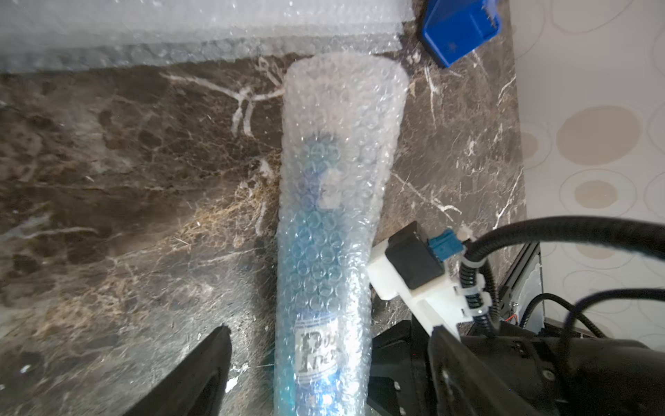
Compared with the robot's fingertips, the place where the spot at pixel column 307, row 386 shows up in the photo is lower.
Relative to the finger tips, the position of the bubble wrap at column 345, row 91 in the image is higher.
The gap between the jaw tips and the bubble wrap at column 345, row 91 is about 12.1 centimetres.
